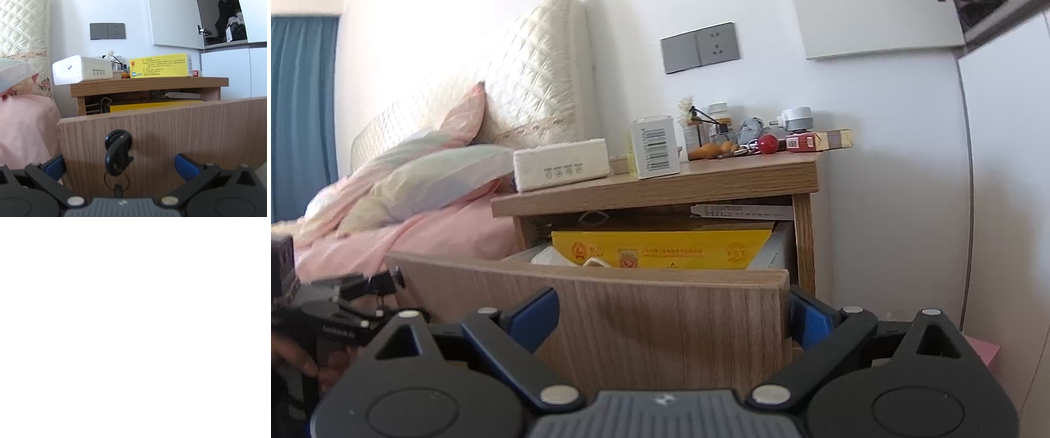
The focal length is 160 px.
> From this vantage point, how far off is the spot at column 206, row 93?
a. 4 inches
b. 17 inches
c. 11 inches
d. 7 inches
b
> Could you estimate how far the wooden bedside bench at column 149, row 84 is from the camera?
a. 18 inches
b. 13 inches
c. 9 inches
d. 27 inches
b
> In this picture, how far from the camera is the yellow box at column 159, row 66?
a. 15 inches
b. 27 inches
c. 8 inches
a
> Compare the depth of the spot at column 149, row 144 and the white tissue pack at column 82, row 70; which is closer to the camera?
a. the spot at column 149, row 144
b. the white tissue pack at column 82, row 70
a
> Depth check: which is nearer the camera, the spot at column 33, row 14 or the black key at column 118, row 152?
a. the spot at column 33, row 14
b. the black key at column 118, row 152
b
